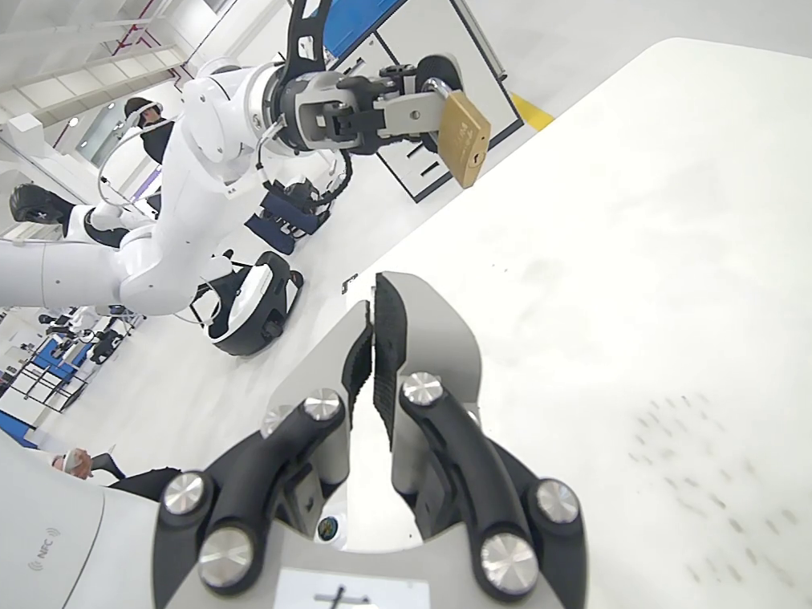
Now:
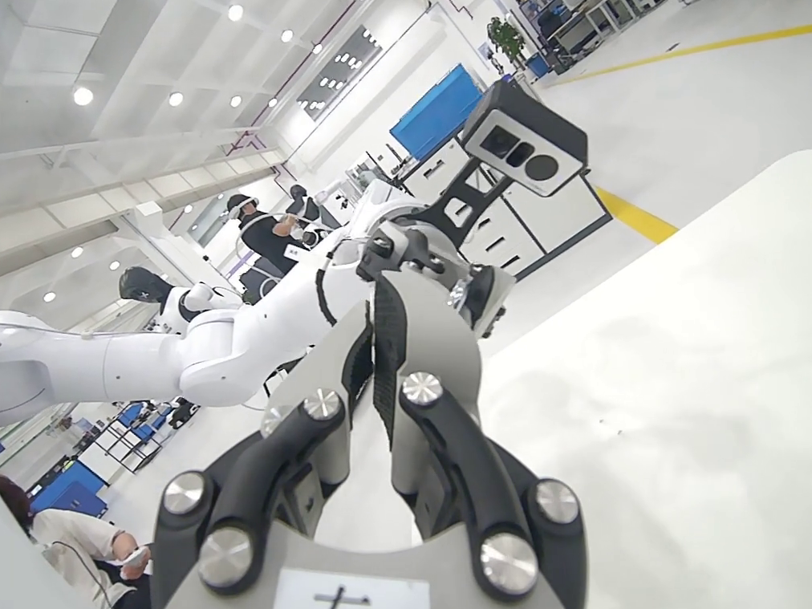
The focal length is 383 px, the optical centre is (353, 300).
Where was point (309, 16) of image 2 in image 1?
out of view
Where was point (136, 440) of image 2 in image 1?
[56, 380]
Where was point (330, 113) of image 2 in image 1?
[235, 4]
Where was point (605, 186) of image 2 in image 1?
[519, 93]
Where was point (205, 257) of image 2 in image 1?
[102, 178]
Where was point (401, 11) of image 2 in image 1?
out of view
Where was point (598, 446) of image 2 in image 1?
[488, 284]
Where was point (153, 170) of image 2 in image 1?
[24, 75]
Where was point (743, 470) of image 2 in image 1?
[587, 279]
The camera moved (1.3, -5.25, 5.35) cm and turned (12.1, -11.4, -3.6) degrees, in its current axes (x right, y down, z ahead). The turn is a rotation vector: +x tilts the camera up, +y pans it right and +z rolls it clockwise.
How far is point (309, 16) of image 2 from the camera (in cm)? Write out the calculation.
In image 1: out of view, so can't triangulate
Depth ≈ 590.3 cm
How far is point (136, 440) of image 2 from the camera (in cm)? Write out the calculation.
In image 1: (56, 380)
Lens distortion: too large to triangulate
Depth ≈ 506.5 cm
